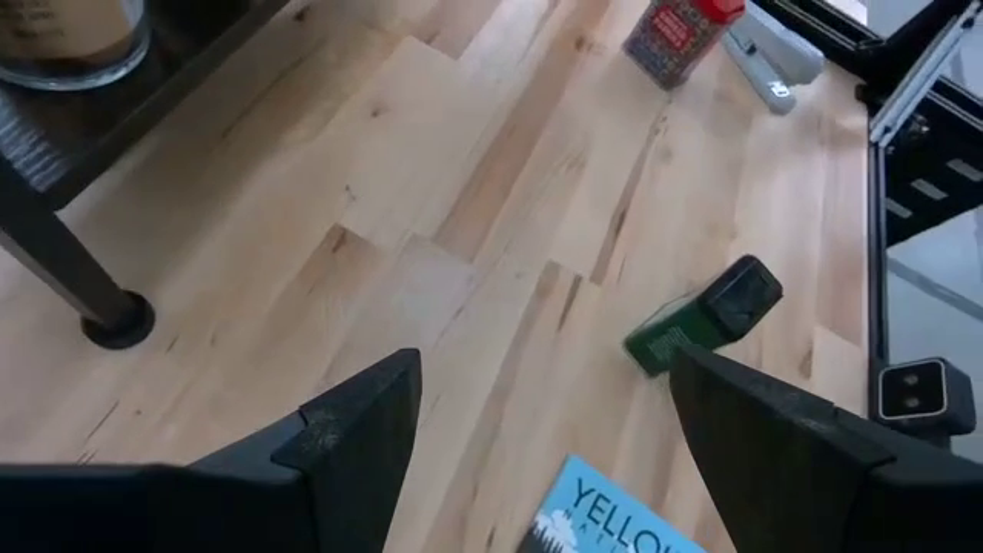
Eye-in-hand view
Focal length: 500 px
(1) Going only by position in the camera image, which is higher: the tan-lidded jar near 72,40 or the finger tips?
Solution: the tan-lidded jar near 72,40
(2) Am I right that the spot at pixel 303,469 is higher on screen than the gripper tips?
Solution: no
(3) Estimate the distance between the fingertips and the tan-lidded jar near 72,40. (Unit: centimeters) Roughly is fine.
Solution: 19 cm
